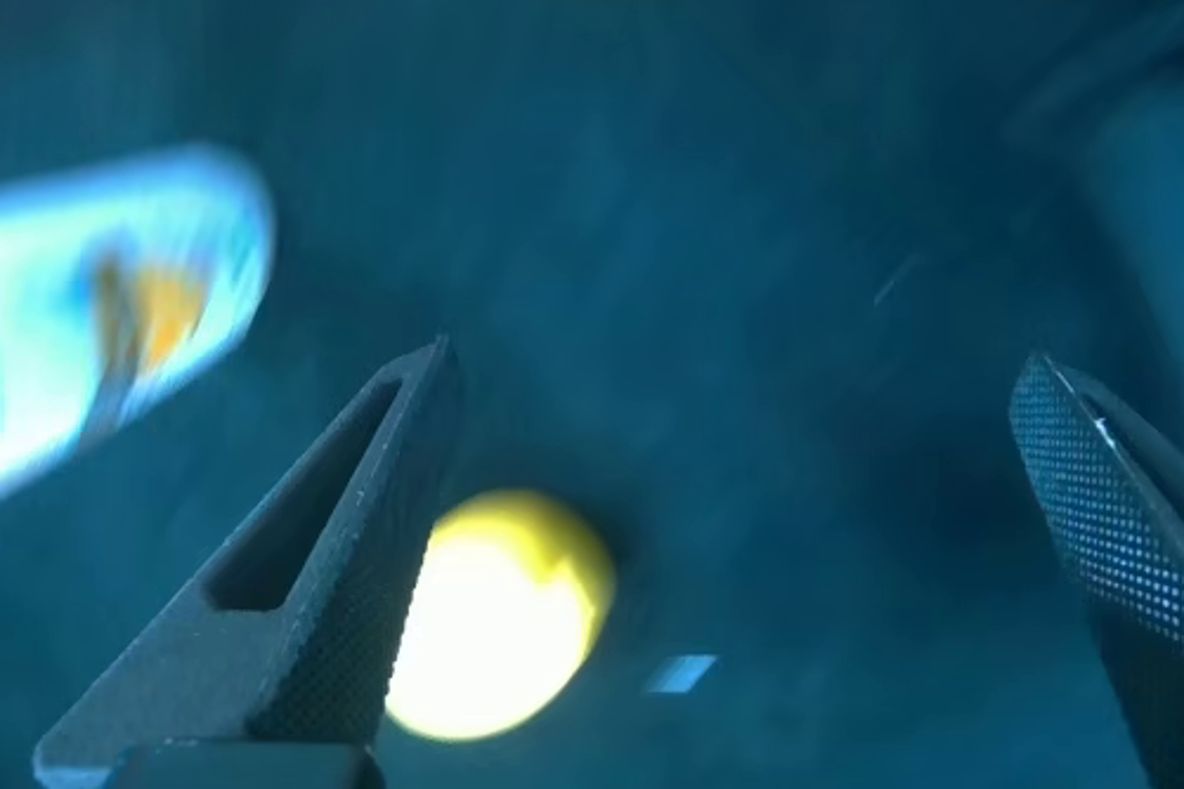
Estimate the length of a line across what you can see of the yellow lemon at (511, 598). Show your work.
Physical span ≈ 7.6 cm
Edge pixels: (473, 737), (540, 494)
Span in pixels = √((540 − 473)² + (737 − 494)²) = 252 px
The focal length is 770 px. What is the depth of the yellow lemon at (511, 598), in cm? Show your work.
Depth = focal length × physical span / span in pixels = 770 × 7.6 / 252 = 23.2 cm
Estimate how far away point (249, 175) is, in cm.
21.7
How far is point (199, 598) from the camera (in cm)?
7.9
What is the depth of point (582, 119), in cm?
19.7
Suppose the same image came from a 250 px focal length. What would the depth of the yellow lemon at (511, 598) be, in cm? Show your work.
Depth = focal length × physical span / span in pixels = 250 × 7.6 / 252 = 7.5 cm
